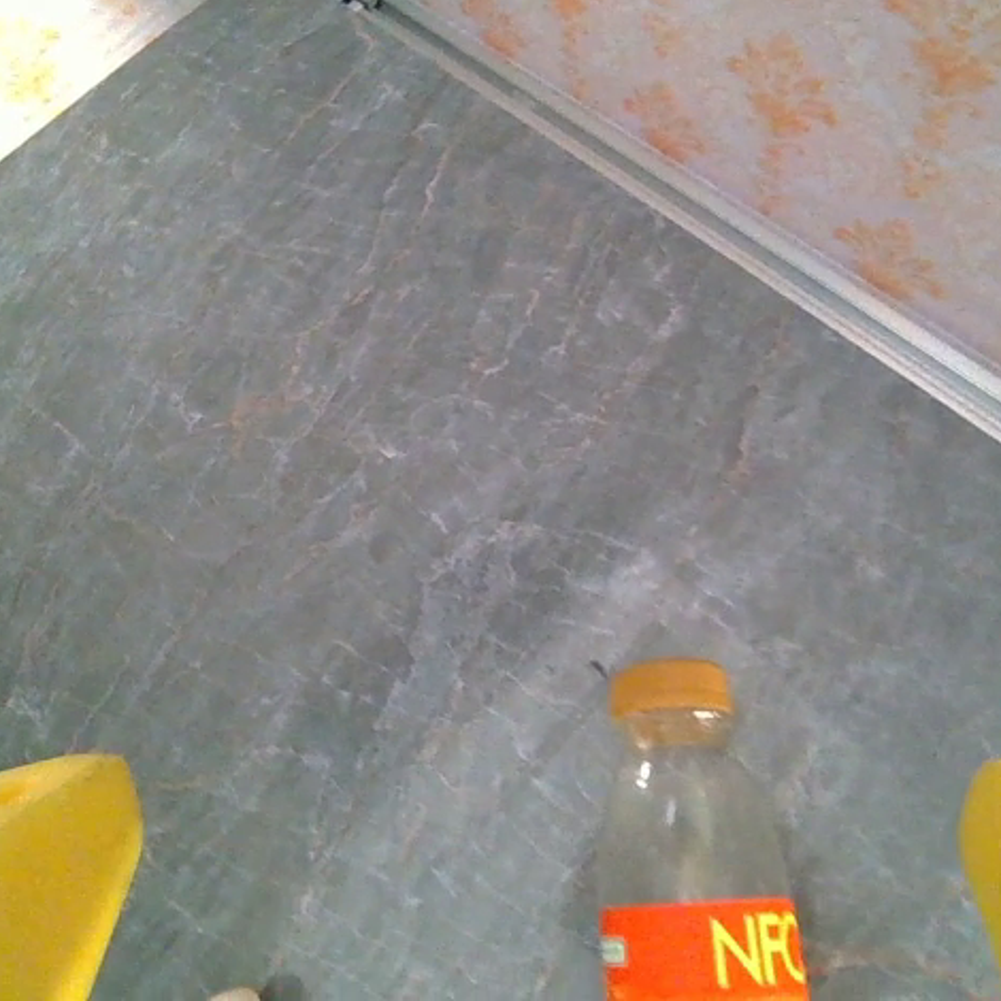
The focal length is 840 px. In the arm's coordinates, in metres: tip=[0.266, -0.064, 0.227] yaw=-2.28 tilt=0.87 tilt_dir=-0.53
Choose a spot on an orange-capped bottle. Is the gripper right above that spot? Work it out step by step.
Orange-capped bottle: pixel (699, 831)
Where the gripper would land: (672, 818)
Error right in the image ≈ 0.008 m
Error up in the image ≈ -0.003 m
Image right, in the arm's axes = (cos(yaw), sin(yaw)) = (cos(-2.28), sin(-2.28)) = (-0.651, -0.759)
Image up, in the arm's axes = (-sin(yaw), cos(yaw)) = (0.759, -0.651)
Move = error right · image right + error up · image up = 0.008 · (-0.651, -0.759) + (-0.003) · (0.759, -0.651) = (-0.007, -0.004) m
New position = tip + move = (0.266, -0.064) + (-0.007, -0.004) = (0.259, -0.068) m
Distance to move = √((-0.007)² + (-0.004)²) = 0.008 m
Lined up (within 0.02 m)? 0.008 < 0.02, so yes
